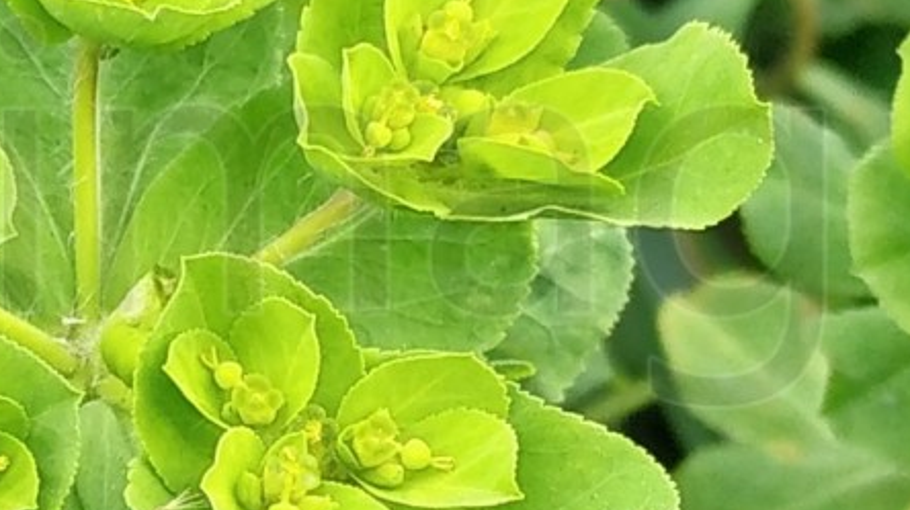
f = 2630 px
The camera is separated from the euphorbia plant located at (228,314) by 12 centimeters.
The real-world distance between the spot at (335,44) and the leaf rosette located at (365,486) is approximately 2 centimeters.
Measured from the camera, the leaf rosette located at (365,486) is 12 centimeters away.
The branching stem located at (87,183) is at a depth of 13 centimeters.
